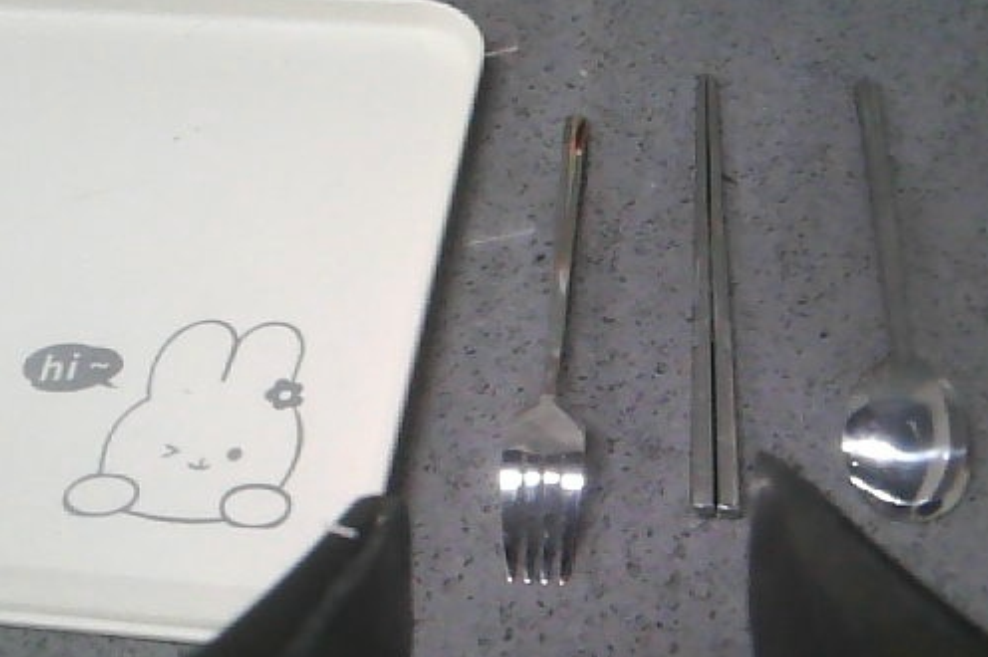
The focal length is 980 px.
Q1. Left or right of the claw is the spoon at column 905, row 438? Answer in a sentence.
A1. With the gripper as reference, the spoon at column 905, row 438 sits to the right.

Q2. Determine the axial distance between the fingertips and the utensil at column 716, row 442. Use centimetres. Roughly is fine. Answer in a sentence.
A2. Along the tool axis, the utensil at column 716, row 442 sits beyond the tool tip by 16 centimetres.

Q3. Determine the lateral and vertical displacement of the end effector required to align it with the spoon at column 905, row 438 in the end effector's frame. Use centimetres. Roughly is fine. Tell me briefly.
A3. Move 10 centimetres right and 7 centimetres down.

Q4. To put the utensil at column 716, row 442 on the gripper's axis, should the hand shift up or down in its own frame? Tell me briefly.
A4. You'd move down.

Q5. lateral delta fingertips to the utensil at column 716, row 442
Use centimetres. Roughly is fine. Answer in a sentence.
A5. The TCP must translate sideways to align with the utensil at column 716, row 442, by 4 centimetres right.

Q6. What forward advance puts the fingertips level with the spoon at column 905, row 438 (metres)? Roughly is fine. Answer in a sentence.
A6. Counting only the direction the gripper points, the spoon at column 905, row 438 is ahead of the jaw tips by 0.16 metres.

